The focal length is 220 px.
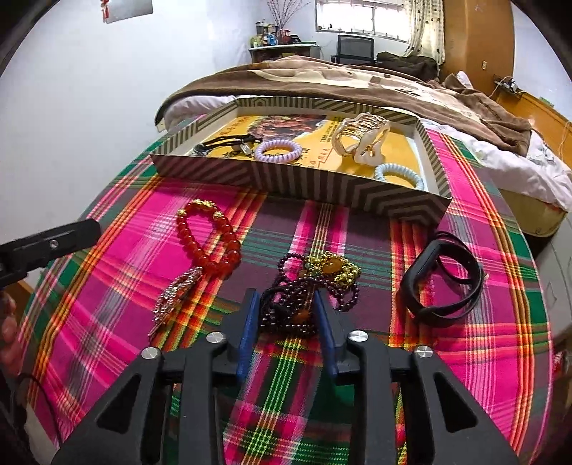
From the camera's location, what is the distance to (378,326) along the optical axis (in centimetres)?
11.7

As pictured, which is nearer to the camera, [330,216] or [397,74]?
[330,216]

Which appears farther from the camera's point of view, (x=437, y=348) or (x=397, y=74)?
(x=397, y=74)

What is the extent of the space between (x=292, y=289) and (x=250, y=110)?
0.366 m

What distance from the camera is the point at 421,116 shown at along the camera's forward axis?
524 mm

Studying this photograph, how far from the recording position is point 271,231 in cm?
17.2

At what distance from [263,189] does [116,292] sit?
0.163m

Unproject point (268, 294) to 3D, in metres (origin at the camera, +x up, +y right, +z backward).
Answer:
(-0.034, -0.010, -0.133)

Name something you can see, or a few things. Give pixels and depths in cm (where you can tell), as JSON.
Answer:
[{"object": "plaid cloth", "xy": [357, 222], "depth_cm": 17.2}, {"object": "dark bead bracelet", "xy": [293, 307]}]

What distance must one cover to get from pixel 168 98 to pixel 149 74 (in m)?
0.720

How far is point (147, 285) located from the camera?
5.69 inches

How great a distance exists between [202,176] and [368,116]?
0.196 m

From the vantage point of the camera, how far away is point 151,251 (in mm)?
166

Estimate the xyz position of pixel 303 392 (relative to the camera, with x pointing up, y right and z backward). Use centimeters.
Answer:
(-8.0, 1.0, -9.6)

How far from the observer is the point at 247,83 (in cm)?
70.4

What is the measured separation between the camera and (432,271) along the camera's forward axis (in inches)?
5.34

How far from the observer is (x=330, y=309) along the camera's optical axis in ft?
0.311

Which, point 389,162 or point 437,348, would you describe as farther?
point 389,162
